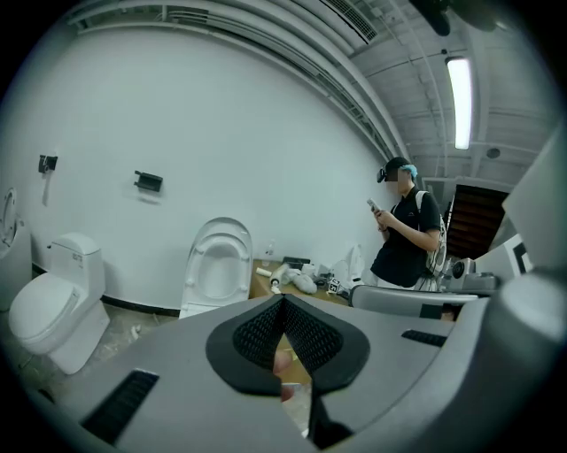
(1) Between the surface at (291,230) and the surface at (170,227), which is further from where the shot was taken? Tell me briefly.
Solution: The surface at (291,230) is deeper.
(2) Need to know the nearer one: the surface at (250,157) or the surface at (296,188). Tell me briefly.
Solution: It's the surface at (250,157).
(3) What is the distance between the camera and the surface at (212,130), in mm? No need to be exact. Tell me briefly.
Solution: It's 754 mm away.
(4) is the surface at (249,228) more distant from the lens than the surface at (353,272)
Solution: Nope.
(5) I want to know how far the surface at (291,230) is from the surface at (249,228). Give it in mm. No need to be exact. Tell me briefly.
Solution: Roughly 398 mm in a straight line.
(6) How far do you reckon the surface at (212,130) is from the surface at (250,157), in mm? No need to be exact. Tell me briefly.
Solution: 344 mm
